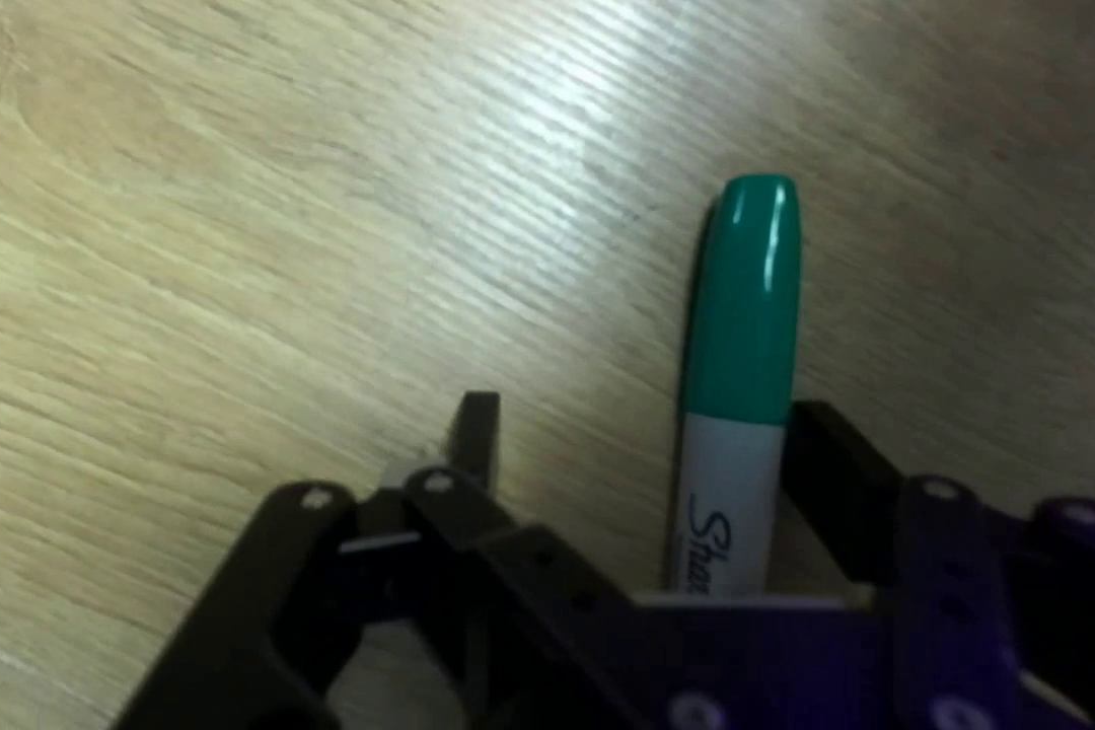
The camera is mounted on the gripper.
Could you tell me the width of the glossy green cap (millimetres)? 20 millimeters.
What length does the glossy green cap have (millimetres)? 50 millimeters.
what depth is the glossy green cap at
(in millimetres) 148 millimeters.
